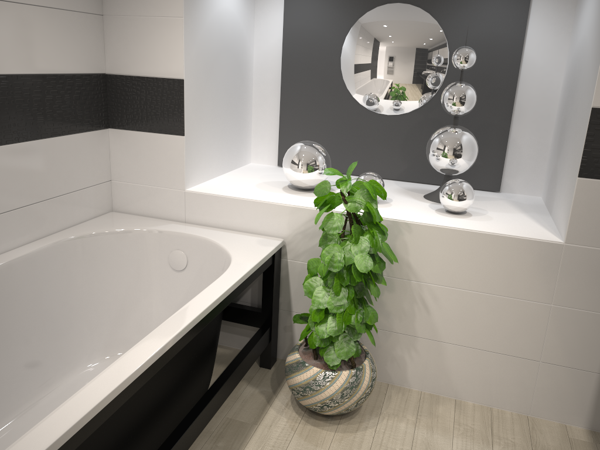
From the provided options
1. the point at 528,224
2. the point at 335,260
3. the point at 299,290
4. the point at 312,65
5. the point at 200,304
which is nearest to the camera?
the point at 200,304

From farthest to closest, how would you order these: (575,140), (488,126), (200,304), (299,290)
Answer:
(488,126) > (299,290) > (575,140) > (200,304)

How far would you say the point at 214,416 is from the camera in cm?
228

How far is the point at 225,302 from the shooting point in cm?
201

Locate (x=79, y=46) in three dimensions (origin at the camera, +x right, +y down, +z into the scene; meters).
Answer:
(-1.04, -0.76, 2.45)

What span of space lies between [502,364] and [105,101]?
7.63ft

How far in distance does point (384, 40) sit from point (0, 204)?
2.10 m

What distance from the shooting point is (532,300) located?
226 centimetres

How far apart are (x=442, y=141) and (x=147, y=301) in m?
1.70

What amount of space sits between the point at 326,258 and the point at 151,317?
1097mm

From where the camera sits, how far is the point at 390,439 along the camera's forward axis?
219cm

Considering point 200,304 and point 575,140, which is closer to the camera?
point 200,304

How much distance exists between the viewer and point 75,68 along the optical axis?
2448 mm

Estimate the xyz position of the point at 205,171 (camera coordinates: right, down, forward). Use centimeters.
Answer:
(-52, -20, 286)

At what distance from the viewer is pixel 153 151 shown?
268 centimetres

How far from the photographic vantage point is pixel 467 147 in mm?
2582

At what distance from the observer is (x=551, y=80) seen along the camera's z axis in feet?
9.11

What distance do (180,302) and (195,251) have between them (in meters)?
0.29

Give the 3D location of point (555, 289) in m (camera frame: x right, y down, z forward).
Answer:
(1.09, 0.35, 2.22)

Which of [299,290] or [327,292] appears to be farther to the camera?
[299,290]

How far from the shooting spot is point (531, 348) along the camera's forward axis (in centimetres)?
231

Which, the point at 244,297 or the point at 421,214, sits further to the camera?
the point at 244,297

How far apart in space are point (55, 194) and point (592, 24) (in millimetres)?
2499
